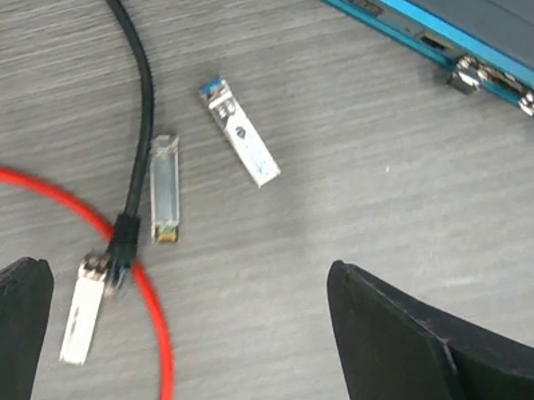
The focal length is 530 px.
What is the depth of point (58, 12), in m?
0.260
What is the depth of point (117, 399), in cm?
28.2
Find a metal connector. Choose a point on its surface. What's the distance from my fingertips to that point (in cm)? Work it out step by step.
Where the fingertips would meet: at (188, 272), depth ~ 14.9 cm
Metal connector: at (87, 297), depth ~ 26.7 cm
Forward = object depth - fingertip depth = 26.7 - 14.9 = 11.8 cm
Right of the fingertips ~ -5.4 cm
Down from the fingertips ~ 2.7 cm
Total distance = sqrt(forward**2 + right**2 + down**2) = sqrt(11.8**2 + (-5.4)**2 + 2.7**2) = 13.3 cm
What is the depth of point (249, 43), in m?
0.259
